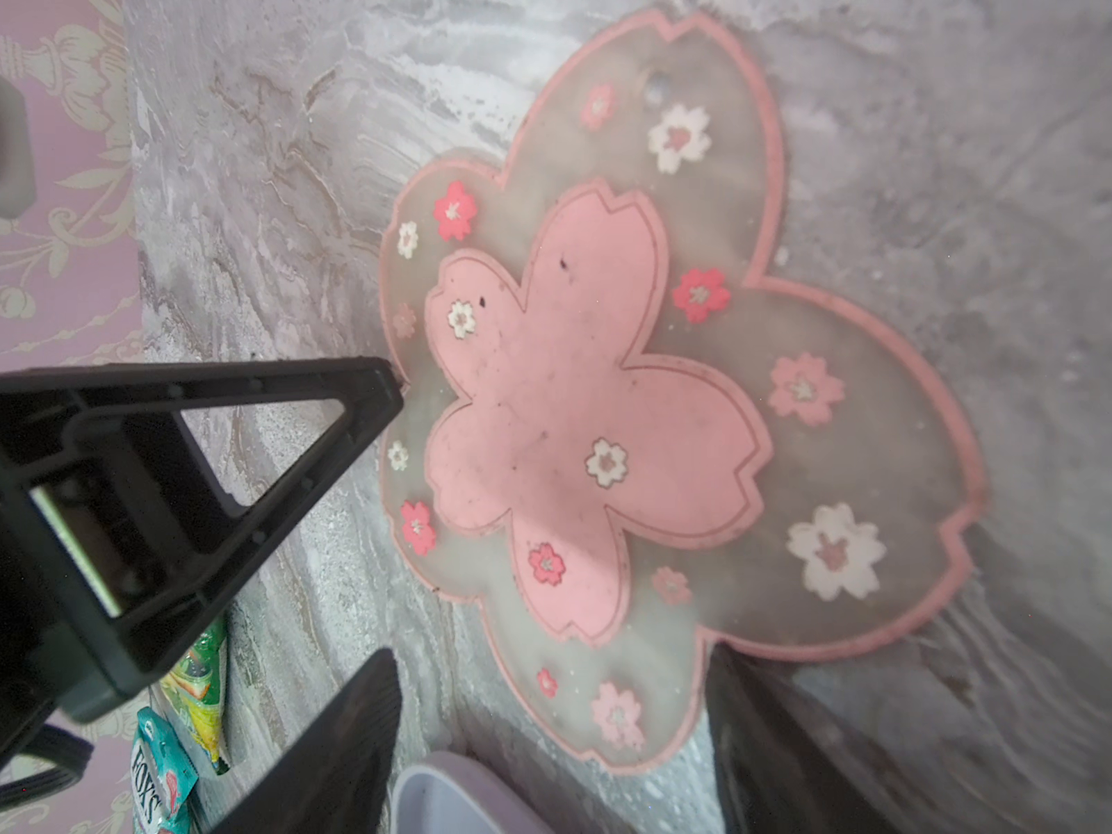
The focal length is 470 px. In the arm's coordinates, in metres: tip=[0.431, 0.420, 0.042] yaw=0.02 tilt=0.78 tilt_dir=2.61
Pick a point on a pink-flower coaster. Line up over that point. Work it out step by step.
Pink-flower coaster: pixel (680, 459)
Going straight down, the gripper lands at: (606, 623)
Offset right in the image ≈ 0.018 m
Offset up in the image ≈ 0.041 m
Image right, in the arm's axes = (cos(yaw), sin(yaw)) = (cos(0.02), sin(0.02)) = (1.000, 0.020)
Image up, in the arm's axes = (-sin(yaw), cos(yaw)) = (-0.020, 1.000)
Move = offset right * image right + offset up * image up = 0.018 * (1.000, 0.020) + 0.041 * (-0.020, 1.000) = (0.017, 0.041) m
Goal = tip + move = (0.431, 0.420) + (0.017, 0.041) = (0.448, 0.461) m
Distance to move = sqrt(0.017^2 + 0.041^2) = 0.044 m
Lined up to begin with (within 0.02 m)? 0.044 >= 0.02, so no
